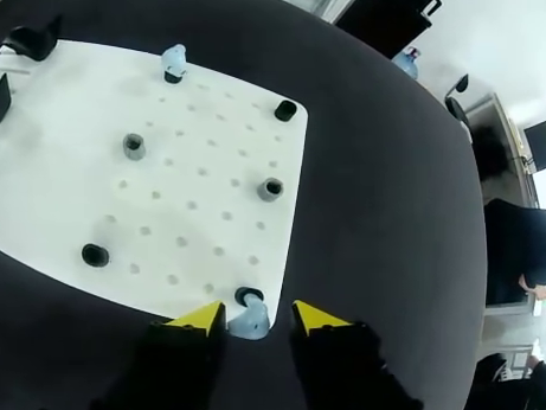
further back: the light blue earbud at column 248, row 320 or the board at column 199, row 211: The board
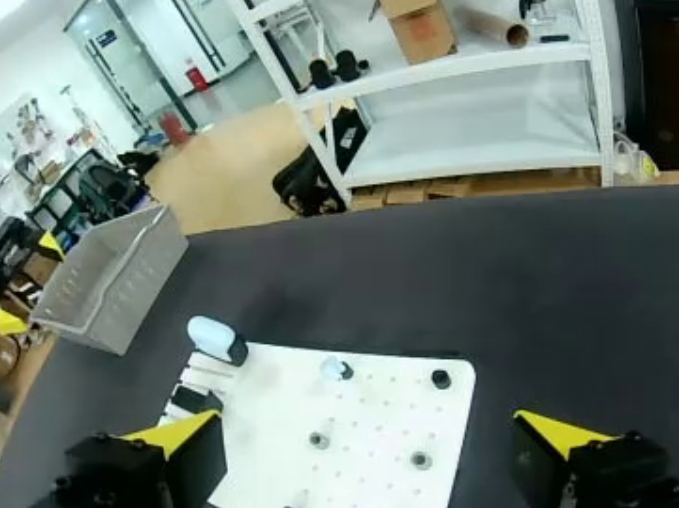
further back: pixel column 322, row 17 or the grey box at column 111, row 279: Pixel column 322, row 17
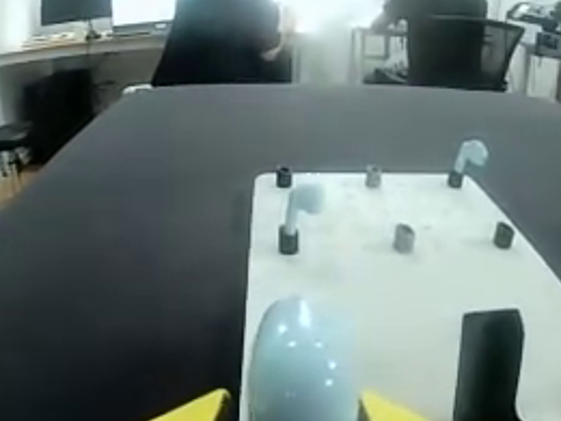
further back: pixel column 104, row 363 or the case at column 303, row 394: Pixel column 104, row 363
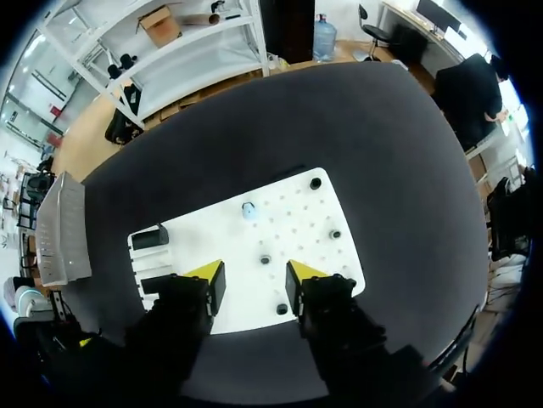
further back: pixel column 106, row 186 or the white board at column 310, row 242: Pixel column 106, row 186
